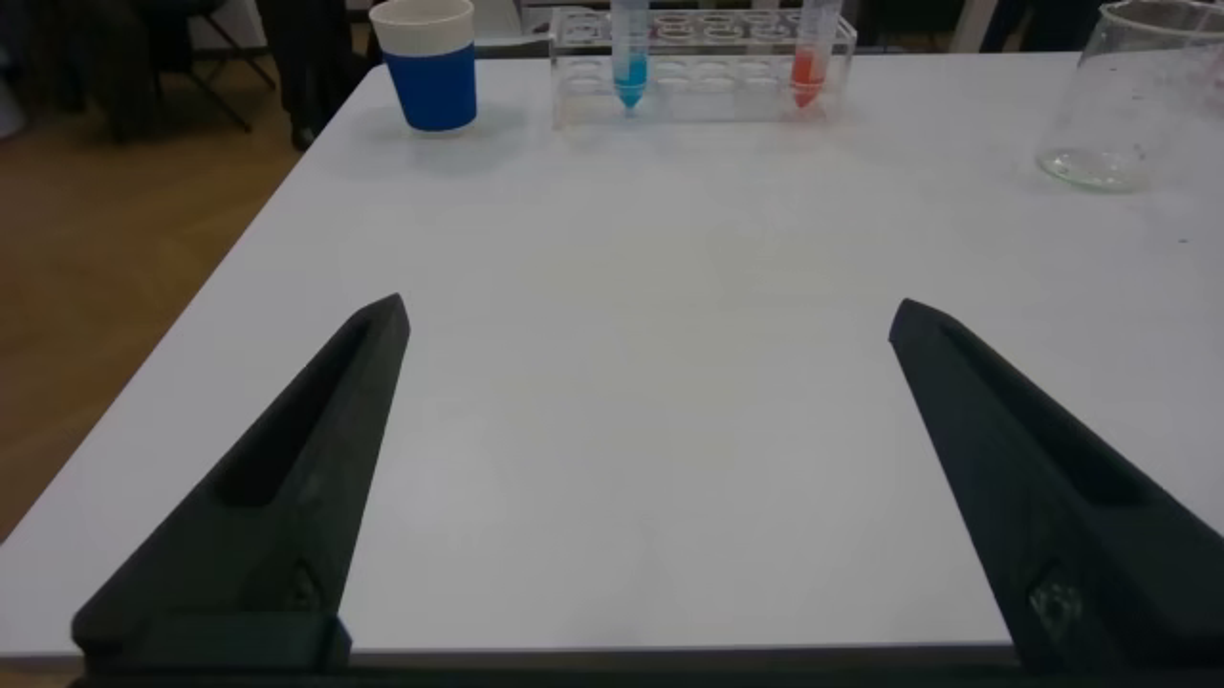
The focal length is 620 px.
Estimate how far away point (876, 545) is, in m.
0.240
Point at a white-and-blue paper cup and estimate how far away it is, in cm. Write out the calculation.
Pixel: (423, 27)
Opposite edges: (388, 66), (472, 64)
Span in the image = sqrt((472 - 388)**2 + (66 - 64)**2) = 84 px
Actual span ~ 6.3 cm
Distance = focal length * actual span / span in the image = 620 * 6.3 / 84 = 46.5 cm
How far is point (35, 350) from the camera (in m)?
1.376
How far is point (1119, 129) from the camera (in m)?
0.401
